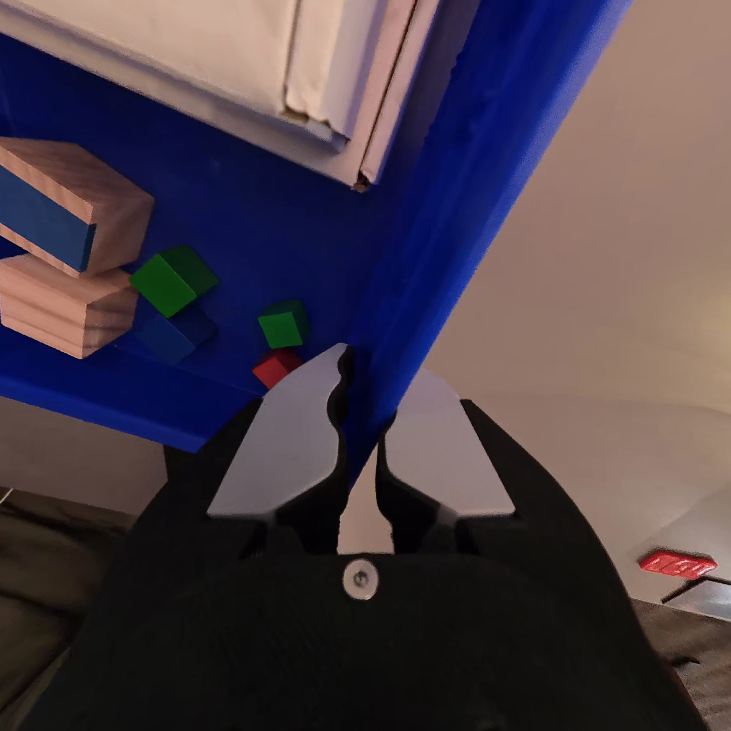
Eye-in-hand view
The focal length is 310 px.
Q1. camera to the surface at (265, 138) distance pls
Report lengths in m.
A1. 0.08 meters

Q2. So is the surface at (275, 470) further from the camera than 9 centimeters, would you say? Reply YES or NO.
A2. NO

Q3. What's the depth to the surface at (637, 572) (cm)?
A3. 37 centimeters

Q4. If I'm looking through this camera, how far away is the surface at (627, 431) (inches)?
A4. 8 inches

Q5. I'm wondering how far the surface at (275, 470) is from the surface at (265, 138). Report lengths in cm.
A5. 9 centimeters

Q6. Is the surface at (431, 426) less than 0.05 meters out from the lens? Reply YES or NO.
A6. NO

